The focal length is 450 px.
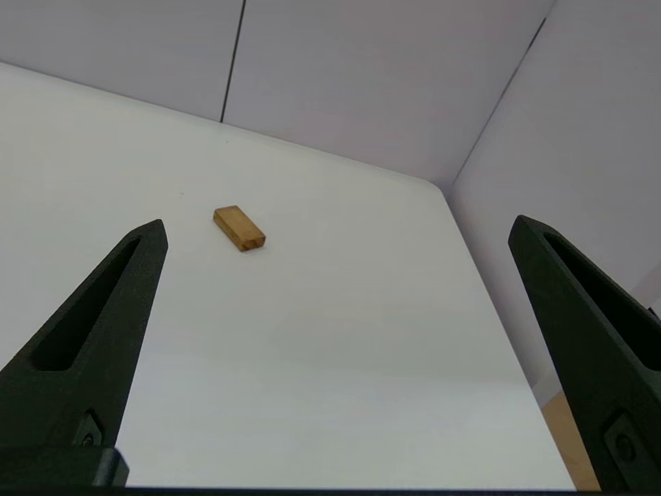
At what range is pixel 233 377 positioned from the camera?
330 millimetres

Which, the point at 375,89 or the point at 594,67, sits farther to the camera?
the point at 375,89

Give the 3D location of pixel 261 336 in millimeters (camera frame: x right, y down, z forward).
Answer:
(-59, 74, 371)

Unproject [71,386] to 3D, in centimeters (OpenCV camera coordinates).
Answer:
(-4.1, 2.2, 6.8)

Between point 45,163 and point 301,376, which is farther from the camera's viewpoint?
point 45,163

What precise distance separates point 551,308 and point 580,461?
0.342m

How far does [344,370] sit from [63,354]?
1.010 ft

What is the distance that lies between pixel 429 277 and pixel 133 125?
0.433 m

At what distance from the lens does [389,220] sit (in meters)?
0.595

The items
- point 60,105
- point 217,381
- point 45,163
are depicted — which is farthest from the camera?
point 60,105

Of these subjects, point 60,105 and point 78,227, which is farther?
point 60,105

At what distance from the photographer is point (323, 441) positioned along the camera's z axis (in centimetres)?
31.2

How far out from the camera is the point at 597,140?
46.2 centimetres

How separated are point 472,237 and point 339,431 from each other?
0.396 metres

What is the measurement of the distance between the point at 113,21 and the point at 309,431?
22.46 inches

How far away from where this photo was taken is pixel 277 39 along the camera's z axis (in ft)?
1.931

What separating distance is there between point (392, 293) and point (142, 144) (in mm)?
365

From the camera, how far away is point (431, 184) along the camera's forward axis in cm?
73.0

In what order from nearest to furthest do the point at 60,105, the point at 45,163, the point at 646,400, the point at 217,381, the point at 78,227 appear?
the point at 646,400, the point at 217,381, the point at 78,227, the point at 45,163, the point at 60,105

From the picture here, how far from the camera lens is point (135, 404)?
11.38 inches

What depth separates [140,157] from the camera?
530 millimetres

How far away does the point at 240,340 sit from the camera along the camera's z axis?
1.180 ft

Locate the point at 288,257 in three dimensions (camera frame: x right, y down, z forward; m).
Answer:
(-0.045, 0.011, 0.468)
